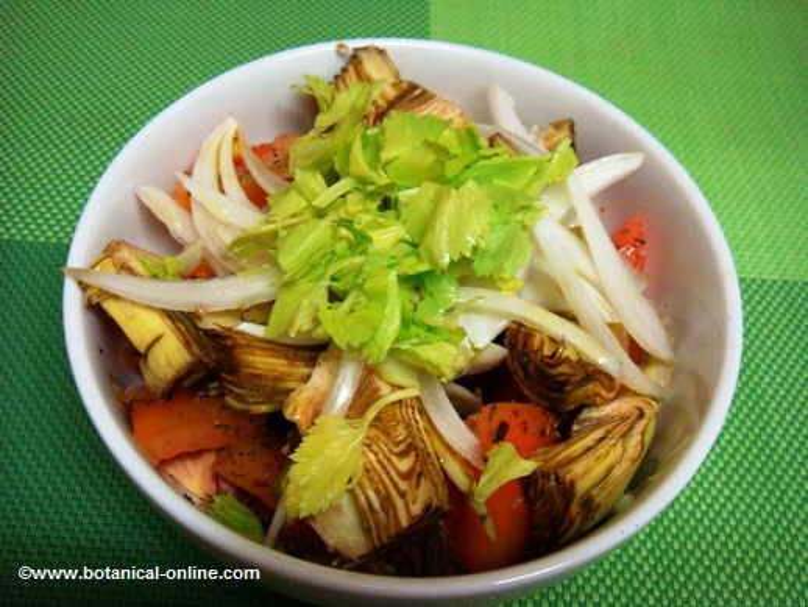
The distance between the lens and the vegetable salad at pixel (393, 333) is 27 cm.
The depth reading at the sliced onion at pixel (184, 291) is 29 cm.
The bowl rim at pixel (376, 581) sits 25 cm from the camera.
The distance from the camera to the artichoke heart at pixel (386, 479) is 26 cm.
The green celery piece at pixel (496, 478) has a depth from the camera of 27 cm.
